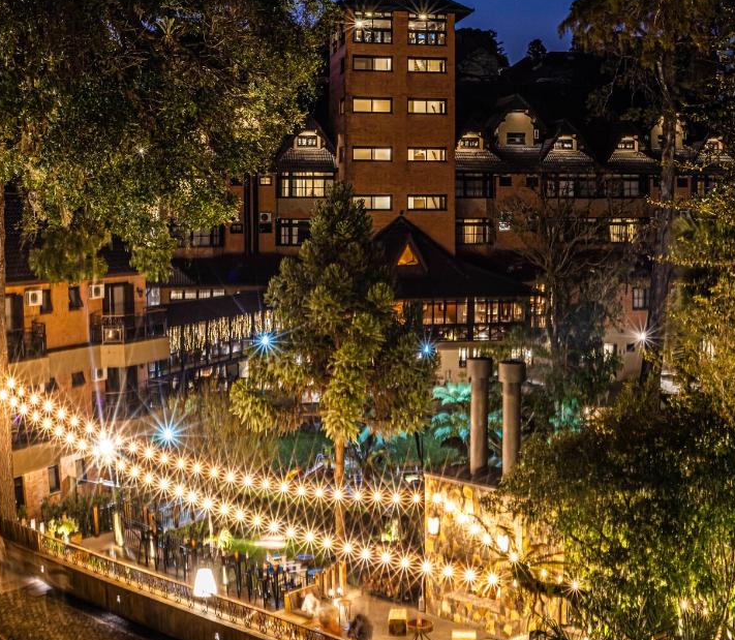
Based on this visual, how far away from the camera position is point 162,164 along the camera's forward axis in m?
14.9

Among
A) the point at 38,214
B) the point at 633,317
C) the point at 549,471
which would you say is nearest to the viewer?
the point at 549,471

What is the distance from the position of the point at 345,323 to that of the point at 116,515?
678cm

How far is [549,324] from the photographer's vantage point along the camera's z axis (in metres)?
33.6

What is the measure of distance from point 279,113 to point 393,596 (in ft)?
32.2

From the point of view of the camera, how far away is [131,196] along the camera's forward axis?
1509 centimetres

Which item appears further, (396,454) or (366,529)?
(396,454)

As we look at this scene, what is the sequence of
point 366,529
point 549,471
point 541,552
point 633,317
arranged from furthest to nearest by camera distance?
point 633,317 > point 366,529 > point 541,552 > point 549,471

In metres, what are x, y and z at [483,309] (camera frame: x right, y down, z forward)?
(5.02, -0.45, 39.35)

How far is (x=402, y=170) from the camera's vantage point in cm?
4288

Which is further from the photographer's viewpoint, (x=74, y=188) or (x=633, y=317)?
(x=633, y=317)

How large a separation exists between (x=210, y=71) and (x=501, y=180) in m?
30.6

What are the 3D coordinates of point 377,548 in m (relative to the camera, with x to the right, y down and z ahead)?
(0.20, 4.38, 17.31)

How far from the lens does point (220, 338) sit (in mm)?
34073

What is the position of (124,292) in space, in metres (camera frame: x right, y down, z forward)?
(-7.77, -0.89, 28.64)

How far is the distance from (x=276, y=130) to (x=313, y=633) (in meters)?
9.35

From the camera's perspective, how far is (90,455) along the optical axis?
2423cm

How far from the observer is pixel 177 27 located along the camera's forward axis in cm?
1520

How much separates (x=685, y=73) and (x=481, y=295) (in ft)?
41.0

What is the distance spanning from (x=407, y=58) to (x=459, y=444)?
2147cm

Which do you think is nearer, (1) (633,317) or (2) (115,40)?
(2) (115,40)

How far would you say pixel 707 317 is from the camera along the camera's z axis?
42.9 ft

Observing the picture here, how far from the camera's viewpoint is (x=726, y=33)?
539 inches
